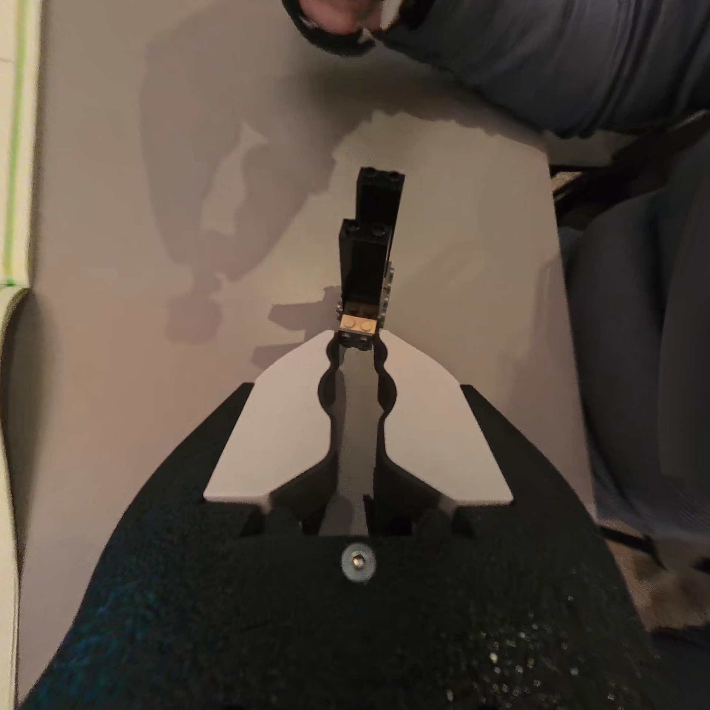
Which object lies further away from the lens, the black stepped column assembly at column 371, row 245 or pixel column 68, row 385? Return JSON.
=> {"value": "pixel column 68, row 385"}
Which object lies further away from the lens, pixel column 188, row 120 or pixel column 50, row 148? Return JSON.
=> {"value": "pixel column 188, row 120"}
Which object lies further away from the lens, pixel column 263, row 248 or pixel column 610, row 276? Return JSON.
=> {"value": "pixel column 610, row 276"}
Which object lies further away from the lens, pixel column 205, row 322 or pixel column 436, row 470? Return JSON.
=> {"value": "pixel column 205, row 322"}
